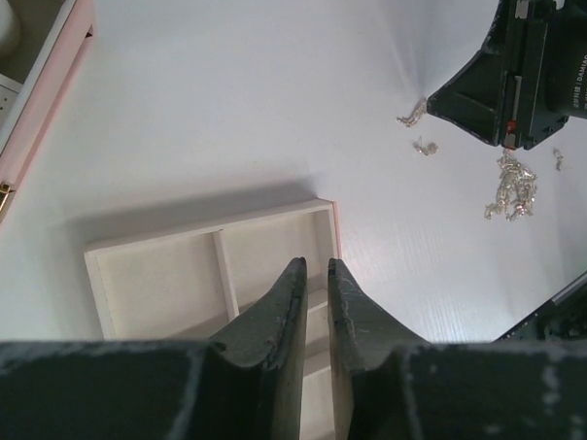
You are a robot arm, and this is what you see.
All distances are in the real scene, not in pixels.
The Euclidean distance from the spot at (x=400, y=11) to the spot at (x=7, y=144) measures 30 centimetres.
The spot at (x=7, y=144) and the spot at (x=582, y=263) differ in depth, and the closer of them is the spot at (x=7, y=144).
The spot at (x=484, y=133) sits 29 centimetres from the camera.
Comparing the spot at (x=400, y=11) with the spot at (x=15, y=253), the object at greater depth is the spot at (x=400, y=11).
